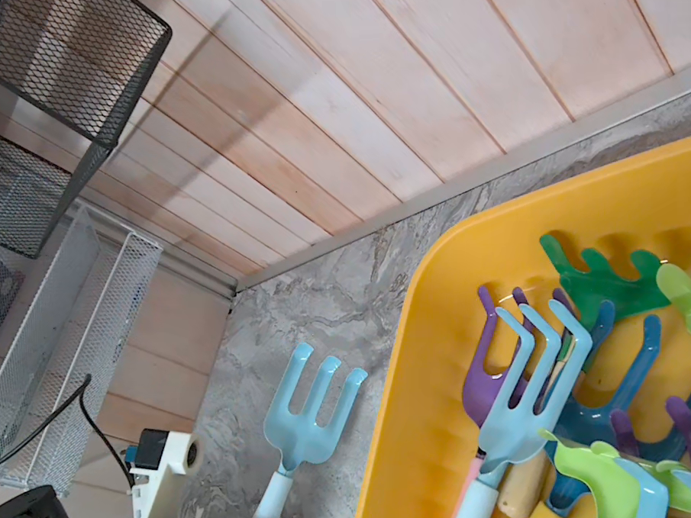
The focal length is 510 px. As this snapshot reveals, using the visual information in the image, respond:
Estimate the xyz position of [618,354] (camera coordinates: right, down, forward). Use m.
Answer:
(0.157, 0.051, 0.274)

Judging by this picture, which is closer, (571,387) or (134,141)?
(571,387)

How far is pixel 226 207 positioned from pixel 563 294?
48.4 centimetres

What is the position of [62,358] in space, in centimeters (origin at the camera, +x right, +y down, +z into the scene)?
(-35.5, 12.5, 69.0)

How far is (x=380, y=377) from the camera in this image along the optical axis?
18.33 inches

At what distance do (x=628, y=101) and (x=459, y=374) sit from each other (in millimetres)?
234

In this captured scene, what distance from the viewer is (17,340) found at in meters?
0.640

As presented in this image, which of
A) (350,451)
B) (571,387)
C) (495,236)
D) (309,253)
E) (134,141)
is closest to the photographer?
(571,387)

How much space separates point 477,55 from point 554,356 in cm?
24.4

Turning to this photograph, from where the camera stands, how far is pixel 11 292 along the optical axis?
2.240ft

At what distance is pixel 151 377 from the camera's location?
2.517ft

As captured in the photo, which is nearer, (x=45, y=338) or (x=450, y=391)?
(x=450, y=391)

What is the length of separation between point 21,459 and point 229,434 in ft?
0.763

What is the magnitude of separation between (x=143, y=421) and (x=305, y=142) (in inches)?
18.06

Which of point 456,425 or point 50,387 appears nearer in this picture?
point 456,425

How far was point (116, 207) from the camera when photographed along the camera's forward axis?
2.494 feet

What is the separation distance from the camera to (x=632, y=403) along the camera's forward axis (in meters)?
0.255

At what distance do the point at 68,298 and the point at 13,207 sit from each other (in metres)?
0.120

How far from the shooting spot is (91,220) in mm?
732

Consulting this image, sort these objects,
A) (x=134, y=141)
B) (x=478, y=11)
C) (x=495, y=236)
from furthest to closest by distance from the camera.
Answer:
(x=134, y=141) > (x=478, y=11) > (x=495, y=236)

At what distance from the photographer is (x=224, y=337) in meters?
0.838

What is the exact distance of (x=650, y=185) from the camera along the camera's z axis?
0.808ft

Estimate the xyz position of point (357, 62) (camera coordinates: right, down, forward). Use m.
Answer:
(0.014, -0.150, 0.456)
